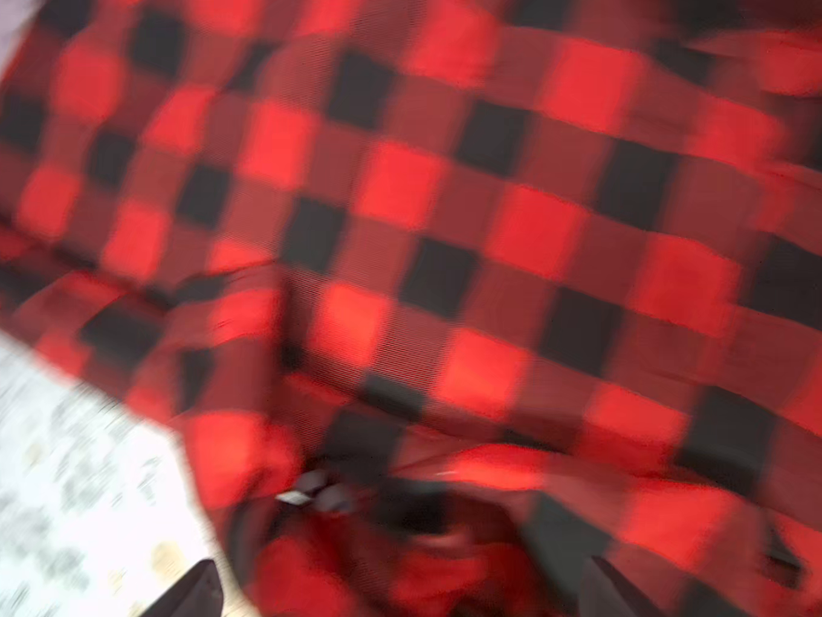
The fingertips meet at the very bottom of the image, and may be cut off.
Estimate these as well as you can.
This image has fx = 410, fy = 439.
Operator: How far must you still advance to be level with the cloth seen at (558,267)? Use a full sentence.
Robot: Measured along the approach axis, the fingertips are short of the cloth seen at (558,267) by 15.3 cm.
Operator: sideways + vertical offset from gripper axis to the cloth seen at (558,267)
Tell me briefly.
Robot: You'd move 8.8 cm right and 2.7 cm up.
